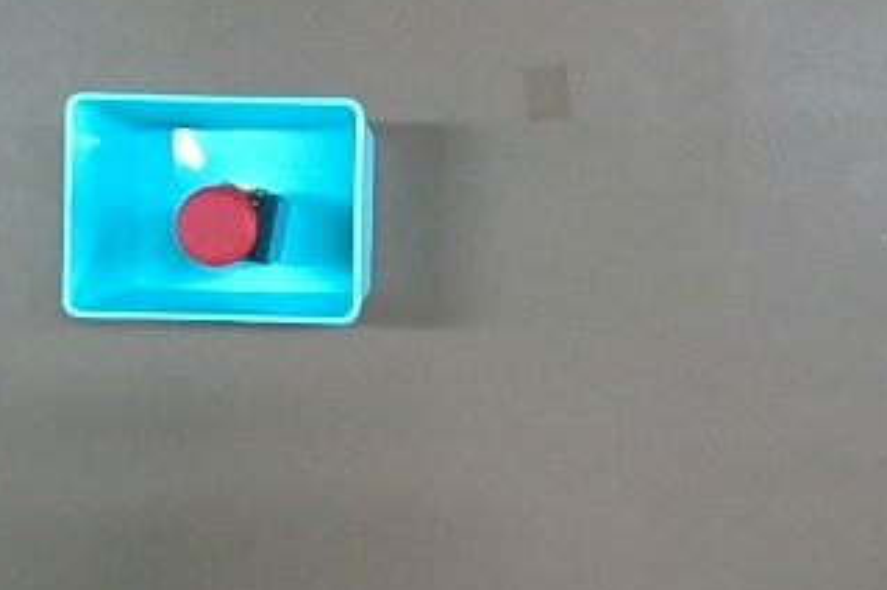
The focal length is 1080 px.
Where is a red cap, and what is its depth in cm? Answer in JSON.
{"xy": [221, 221], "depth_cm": 50.9}
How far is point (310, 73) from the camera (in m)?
0.585
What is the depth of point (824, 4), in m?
0.584
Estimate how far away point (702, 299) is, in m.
0.587
